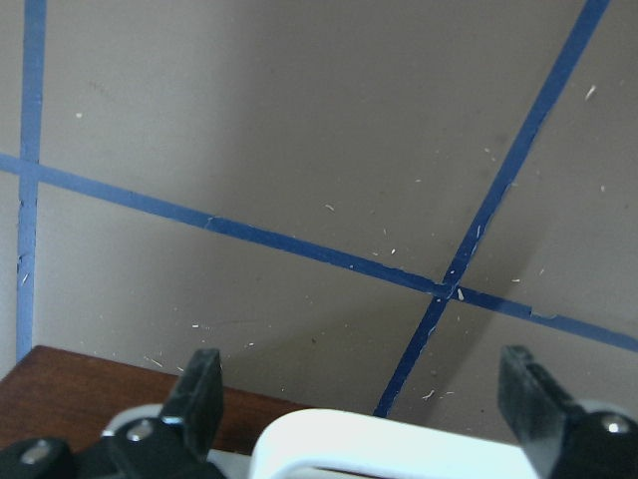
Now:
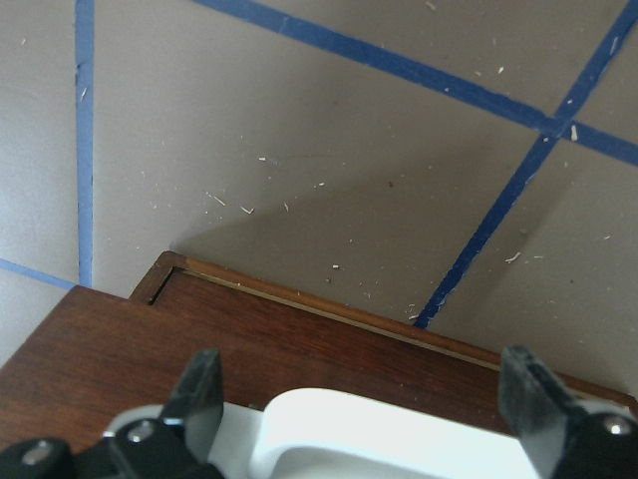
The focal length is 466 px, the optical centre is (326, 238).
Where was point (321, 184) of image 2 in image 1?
[251, 344]
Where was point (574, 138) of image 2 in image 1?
[461, 298]
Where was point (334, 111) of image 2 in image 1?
[257, 285]
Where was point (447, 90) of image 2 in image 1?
[351, 266]
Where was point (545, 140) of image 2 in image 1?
[438, 300]
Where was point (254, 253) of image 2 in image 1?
hidden
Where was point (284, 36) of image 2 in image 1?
[209, 230]
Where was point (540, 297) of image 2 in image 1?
[458, 426]
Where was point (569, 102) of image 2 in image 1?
[452, 272]
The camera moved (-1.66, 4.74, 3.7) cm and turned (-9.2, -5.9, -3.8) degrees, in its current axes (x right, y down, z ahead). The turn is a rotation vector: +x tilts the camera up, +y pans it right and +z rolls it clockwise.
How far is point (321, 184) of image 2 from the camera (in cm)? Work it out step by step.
Same point in image 1: (251, 344)
Lens distortion: small
Corrected for the turn = (251, 344) rotated by (9.2, 5.9, 3.8) degrees = (297, 263)
Shift in y = 263 - 184 = 79 px
Pixels from centre = 263 - 238 = 25 px
Depth = (focal length * move down - pixels from centre * move ahead) / shift = (466 * 4.74 - 25 * 3.7) / 79 = (2208.84 - 92.5) / 79 = 2116.34 / 79 = 26.8 cm
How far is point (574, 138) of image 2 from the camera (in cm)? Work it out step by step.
Same point in image 1: (461, 298)
Lens distortion: small
Corrected for the turn = (461, 298) rotated by (9.2, 5.9, 3.8) degrees = (511, 234)
Shift in y = 234 - 138 = 96 px
Pixels from centre = 234 - 238 = -4 px
Depth = (focal length * move down - pixels from centre * move ahead) / shift = (466 * 4.74 - (-4) * 3.7) / 96 = (2208.84 - (-14.8)) / 96 = 2223.64 / 96 = 23.2 cm
